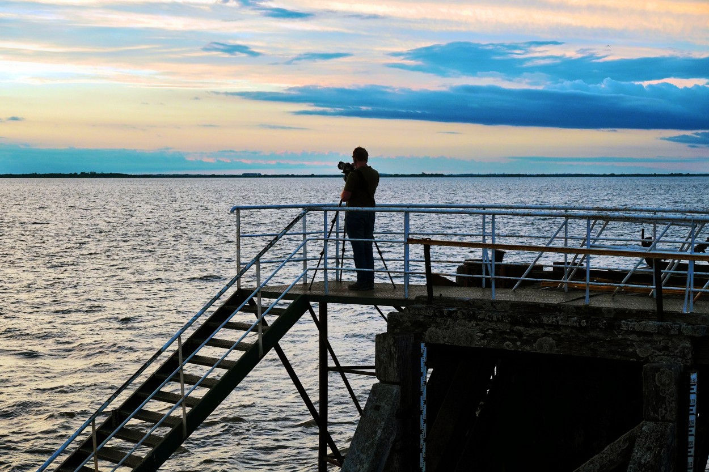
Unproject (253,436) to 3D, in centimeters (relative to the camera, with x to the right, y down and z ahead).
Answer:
(-205, 409, 1588)

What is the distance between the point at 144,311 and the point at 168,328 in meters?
3.49

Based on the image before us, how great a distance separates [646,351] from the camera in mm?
6938

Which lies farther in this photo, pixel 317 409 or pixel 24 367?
pixel 24 367

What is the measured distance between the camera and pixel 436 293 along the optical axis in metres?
8.90

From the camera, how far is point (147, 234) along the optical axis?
59562 mm

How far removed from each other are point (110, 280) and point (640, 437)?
102 ft

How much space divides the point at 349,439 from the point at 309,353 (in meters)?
6.30

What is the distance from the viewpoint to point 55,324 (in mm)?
25438

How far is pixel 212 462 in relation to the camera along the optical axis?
47.8 ft

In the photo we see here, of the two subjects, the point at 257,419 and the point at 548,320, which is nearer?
the point at 548,320

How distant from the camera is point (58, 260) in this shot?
42.5 meters

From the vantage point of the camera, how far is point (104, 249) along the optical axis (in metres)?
48.2

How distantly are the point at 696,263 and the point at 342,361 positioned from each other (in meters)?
9.10

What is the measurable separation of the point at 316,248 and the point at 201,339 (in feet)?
117

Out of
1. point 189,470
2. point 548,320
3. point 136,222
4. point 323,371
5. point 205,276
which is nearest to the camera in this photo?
point 548,320

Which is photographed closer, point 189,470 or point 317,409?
point 189,470

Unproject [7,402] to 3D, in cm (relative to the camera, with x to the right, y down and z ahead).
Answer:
(-786, 378, 1764)

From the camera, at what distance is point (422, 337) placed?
7.84m

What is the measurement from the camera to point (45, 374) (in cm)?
1986

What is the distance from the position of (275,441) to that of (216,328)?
22.4 ft

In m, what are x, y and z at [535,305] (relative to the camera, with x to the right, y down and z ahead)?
(1.79, 0.69, 7.71)

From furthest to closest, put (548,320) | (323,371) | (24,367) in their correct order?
(24,367), (323,371), (548,320)
